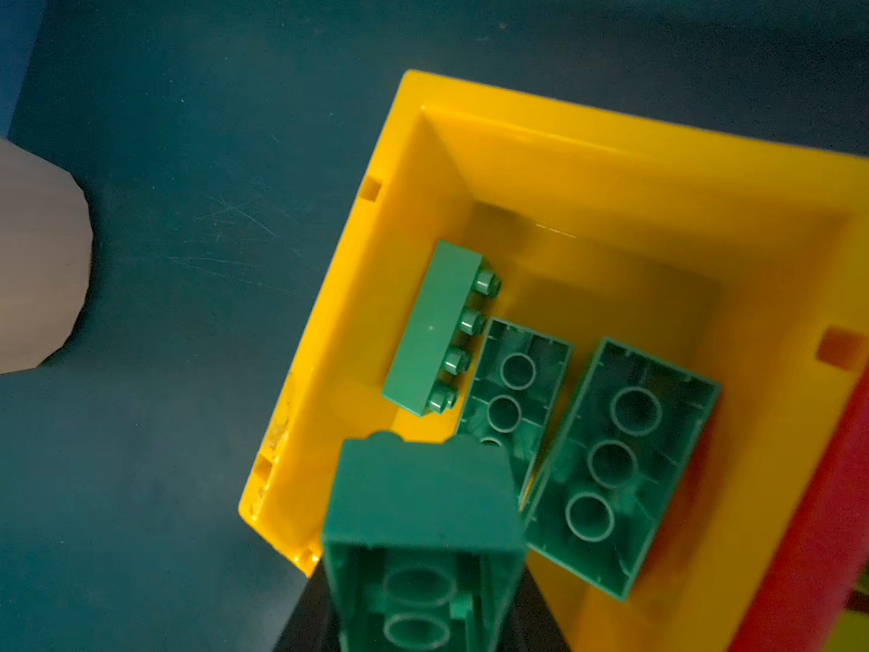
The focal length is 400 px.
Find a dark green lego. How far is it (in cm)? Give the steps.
Pixel: (641, 407)
Endpoints: (567, 568), (661, 360)
Size in pixels = √((661 − 567)² + (568 − 360)²) = 228 px
True size ≈ 6.4 cm
Distance from the camera = focal length × true size ÷ size in pixels = 400 × 6.4 ÷ 228 = 11.2 cm
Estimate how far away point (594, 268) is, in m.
0.16
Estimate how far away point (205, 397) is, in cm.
24.4
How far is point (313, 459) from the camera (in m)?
0.14
